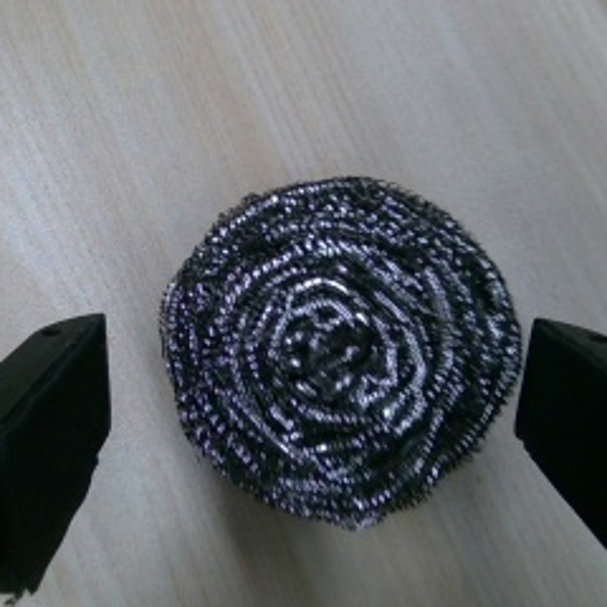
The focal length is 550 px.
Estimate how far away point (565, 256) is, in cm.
12.1
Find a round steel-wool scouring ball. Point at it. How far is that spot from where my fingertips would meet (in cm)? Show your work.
Where the fingertips would meet: at (303, 335), depth ~ 11.2 cm
Round steel-wool scouring ball: at (340, 332), depth ~ 8.6 cm
Ahead = object depth - fingertip depth = 8.6 - 11.2 = -2.6 cm
Right of the fingertips ~ 0.4 cm
Down from the fingertips ~ -0.2 cm
Straight-line distance = sqrt(ahead**2 + right**2 + down**2) = sqrt((-2.6)**2 + 0.4**2 + (-0.2)**2) = 2.6 cm
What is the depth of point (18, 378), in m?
0.07
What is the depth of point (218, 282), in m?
0.09
